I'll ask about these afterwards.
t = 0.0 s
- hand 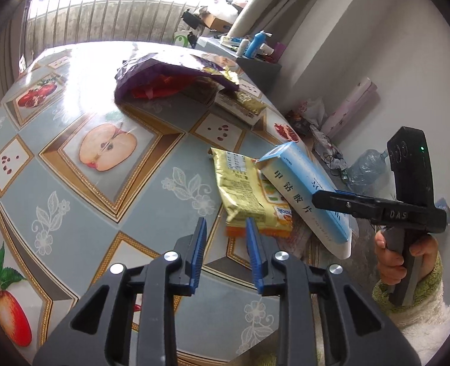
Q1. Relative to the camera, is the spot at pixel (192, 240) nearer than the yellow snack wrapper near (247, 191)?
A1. yes

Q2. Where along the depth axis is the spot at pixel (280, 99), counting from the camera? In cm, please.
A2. 128.2

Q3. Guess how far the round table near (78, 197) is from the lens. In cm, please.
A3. 12.0

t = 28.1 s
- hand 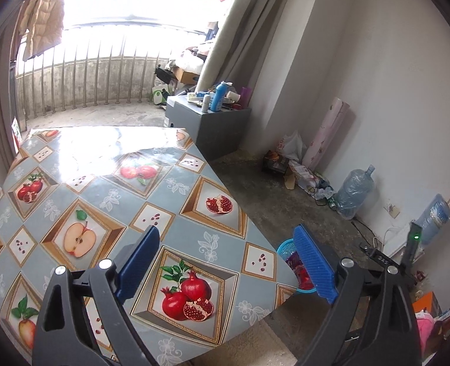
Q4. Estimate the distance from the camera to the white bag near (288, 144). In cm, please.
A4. 149.3

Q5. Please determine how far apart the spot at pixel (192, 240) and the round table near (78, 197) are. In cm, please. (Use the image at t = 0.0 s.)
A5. 11.7

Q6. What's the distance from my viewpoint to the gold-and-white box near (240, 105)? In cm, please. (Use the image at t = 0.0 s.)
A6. 25.3

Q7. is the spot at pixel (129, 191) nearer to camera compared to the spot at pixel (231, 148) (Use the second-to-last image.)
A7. yes

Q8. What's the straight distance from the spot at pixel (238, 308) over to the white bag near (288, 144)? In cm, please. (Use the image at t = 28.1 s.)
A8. 147.5

